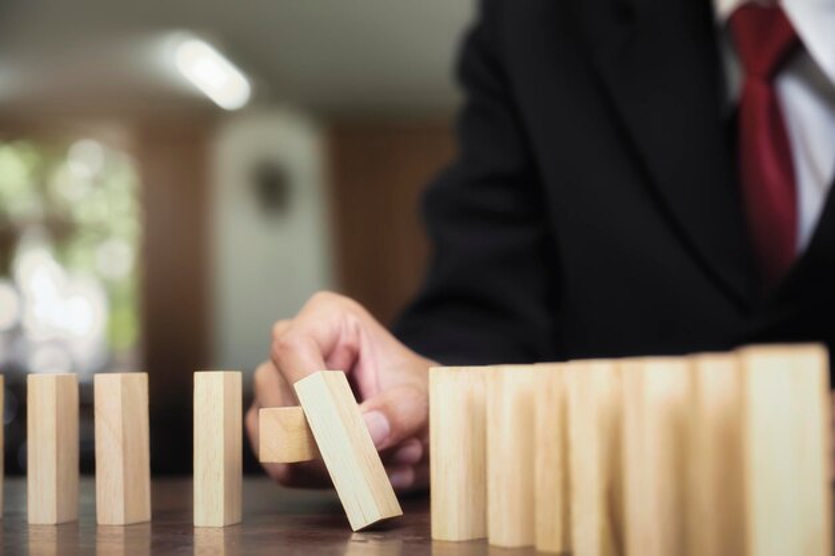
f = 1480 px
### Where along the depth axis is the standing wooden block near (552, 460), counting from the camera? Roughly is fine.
60cm.

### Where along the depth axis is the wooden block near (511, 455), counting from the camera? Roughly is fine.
61cm.

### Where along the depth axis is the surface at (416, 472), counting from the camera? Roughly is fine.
79cm.

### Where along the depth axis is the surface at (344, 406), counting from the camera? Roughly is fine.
65cm.

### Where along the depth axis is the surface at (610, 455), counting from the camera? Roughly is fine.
58cm.

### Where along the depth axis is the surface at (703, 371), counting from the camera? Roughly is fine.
54cm.

